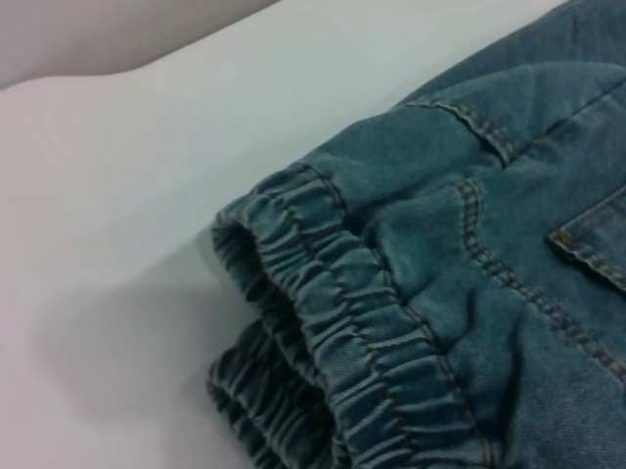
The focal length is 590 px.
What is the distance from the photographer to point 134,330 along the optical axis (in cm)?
24.3

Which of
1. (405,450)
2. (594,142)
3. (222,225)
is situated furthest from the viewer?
(594,142)

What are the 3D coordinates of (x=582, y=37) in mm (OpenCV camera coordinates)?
(145, -106, 317)

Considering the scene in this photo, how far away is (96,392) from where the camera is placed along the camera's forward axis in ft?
0.759

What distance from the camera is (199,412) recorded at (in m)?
0.232

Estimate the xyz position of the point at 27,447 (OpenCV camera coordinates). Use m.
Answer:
(-0.102, 0.077, 0.220)

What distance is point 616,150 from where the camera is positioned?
270 mm

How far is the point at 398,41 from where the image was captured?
0.329 meters

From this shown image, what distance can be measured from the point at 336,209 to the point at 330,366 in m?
0.057

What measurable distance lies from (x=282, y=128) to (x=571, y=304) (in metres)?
0.153

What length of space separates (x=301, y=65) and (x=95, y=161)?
11.6 centimetres

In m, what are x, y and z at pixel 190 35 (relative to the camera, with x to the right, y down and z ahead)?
(-0.066, -0.115, 0.340)

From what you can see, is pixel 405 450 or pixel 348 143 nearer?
pixel 405 450

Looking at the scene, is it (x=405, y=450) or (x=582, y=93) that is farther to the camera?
(x=582, y=93)

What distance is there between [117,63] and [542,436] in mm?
269

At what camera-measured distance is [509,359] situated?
0.674 feet

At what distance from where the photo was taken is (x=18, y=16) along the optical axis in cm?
26.9

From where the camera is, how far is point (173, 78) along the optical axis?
302 millimetres

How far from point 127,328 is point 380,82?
17.8cm

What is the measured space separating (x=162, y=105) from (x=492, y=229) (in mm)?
167

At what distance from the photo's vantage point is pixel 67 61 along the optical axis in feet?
0.987

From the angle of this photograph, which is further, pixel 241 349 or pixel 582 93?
pixel 582 93

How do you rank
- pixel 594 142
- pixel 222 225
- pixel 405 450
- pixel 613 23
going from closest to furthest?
pixel 405 450 → pixel 222 225 → pixel 594 142 → pixel 613 23
